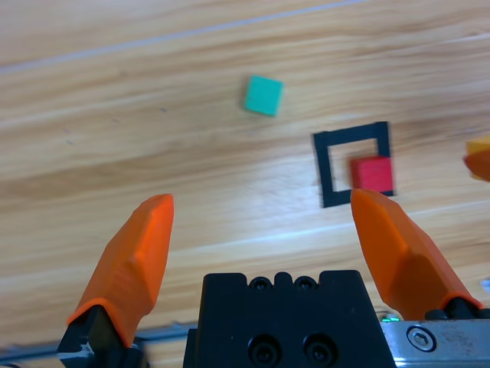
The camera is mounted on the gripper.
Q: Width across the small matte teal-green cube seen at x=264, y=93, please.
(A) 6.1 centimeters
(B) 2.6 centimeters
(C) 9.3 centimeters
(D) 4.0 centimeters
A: (D) 4.0 centimeters
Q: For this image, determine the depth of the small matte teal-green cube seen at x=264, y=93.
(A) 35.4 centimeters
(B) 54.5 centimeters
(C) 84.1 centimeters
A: (A) 35.4 centimeters
